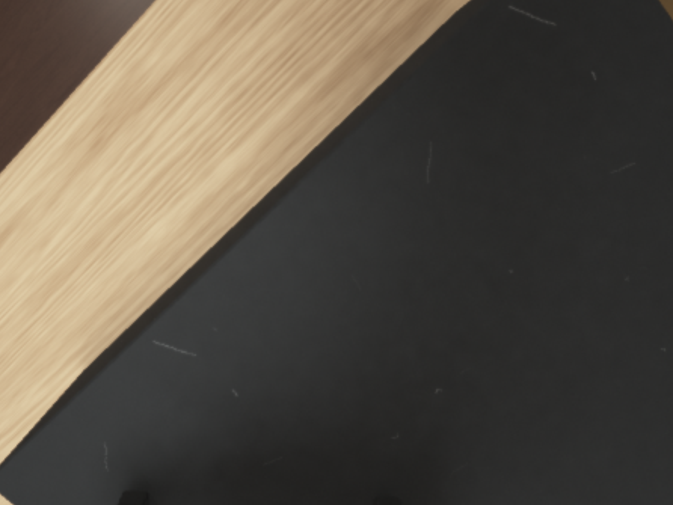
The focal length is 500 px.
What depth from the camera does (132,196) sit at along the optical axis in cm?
22.5

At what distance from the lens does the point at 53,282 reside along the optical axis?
22.5 cm

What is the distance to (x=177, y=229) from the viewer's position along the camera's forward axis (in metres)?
0.230

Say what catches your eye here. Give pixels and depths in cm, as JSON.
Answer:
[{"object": "box", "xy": [454, 329], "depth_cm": 15.7}]

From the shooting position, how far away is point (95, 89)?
0.705ft

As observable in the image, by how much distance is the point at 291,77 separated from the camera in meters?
0.227

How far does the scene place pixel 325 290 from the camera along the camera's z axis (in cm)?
14.9

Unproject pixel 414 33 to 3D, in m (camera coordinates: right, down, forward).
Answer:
(0.031, -0.094, 0.232)

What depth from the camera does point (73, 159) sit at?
8.58 inches

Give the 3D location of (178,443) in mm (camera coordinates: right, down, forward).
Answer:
(-51, 62, 151)

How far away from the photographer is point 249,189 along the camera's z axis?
23.2cm
